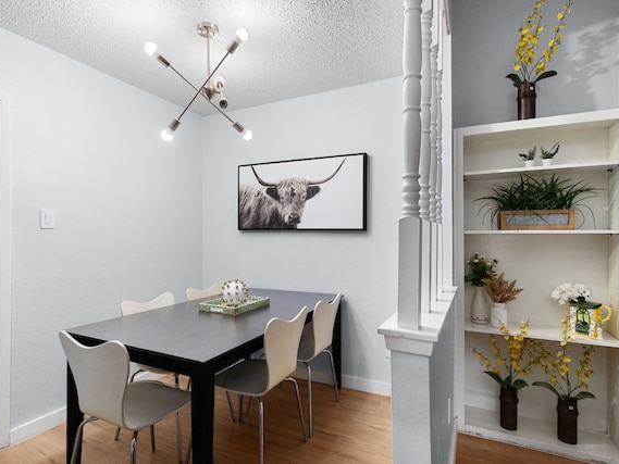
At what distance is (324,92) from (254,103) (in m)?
0.65

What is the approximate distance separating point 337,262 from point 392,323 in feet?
5.89

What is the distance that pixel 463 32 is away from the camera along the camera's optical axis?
245cm

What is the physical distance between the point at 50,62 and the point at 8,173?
78cm

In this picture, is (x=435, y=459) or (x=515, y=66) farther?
(x=515, y=66)

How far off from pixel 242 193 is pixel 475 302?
208cm

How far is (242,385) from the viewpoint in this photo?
6.02 ft

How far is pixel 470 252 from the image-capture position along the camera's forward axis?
241cm

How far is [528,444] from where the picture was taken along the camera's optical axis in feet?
6.79

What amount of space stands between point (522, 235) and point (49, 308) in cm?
300

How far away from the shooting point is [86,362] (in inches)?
54.0

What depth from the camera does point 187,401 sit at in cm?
166

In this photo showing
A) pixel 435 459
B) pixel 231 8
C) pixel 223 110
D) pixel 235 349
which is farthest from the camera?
pixel 223 110

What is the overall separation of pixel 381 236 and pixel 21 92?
2504 mm

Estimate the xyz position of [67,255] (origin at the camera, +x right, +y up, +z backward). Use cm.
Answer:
(-160, -16, -232)

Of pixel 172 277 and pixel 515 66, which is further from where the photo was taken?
pixel 172 277

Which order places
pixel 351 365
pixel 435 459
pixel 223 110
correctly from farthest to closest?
pixel 223 110, pixel 351 365, pixel 435 459

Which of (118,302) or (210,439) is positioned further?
(118,302)

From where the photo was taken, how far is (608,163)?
1.91 m

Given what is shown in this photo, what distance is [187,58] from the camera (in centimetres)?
233

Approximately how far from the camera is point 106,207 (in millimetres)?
2583

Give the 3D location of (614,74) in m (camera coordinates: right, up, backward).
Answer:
(1.73, 0.90, -2.11)

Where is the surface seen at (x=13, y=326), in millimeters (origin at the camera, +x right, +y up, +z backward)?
(-1712, -547, -2020)
